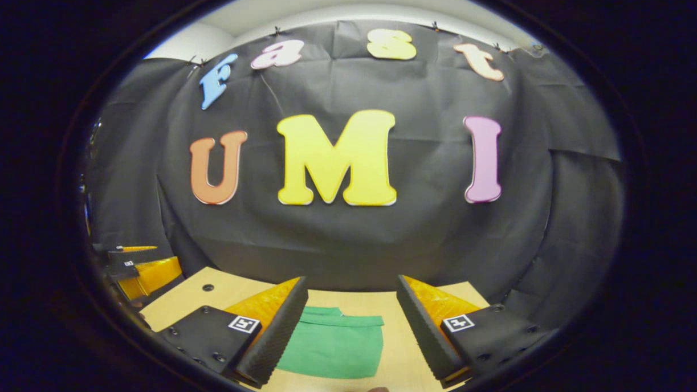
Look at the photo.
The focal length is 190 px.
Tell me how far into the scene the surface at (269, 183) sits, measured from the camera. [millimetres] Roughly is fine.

Around 538 millimetres.

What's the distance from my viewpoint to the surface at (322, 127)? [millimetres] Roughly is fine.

Around 506 millimetres.

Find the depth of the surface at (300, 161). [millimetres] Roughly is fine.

Around 520 millimetres.

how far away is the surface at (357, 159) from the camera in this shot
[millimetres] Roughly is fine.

Around 503 millimetres.

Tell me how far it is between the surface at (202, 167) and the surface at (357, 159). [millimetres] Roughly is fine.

Around 613 millimetres.

